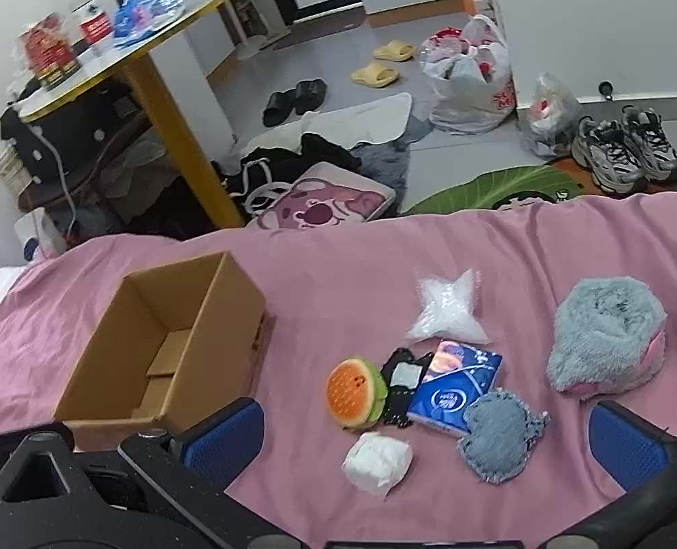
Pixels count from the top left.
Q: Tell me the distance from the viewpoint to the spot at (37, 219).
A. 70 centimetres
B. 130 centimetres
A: B.
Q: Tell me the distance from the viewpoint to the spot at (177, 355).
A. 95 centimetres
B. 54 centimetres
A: B.
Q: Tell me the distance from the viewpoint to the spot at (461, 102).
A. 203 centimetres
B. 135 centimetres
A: B.
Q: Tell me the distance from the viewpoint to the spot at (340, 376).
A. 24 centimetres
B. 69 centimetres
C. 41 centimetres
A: C.
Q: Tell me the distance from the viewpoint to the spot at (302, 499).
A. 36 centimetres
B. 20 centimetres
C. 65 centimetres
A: A.
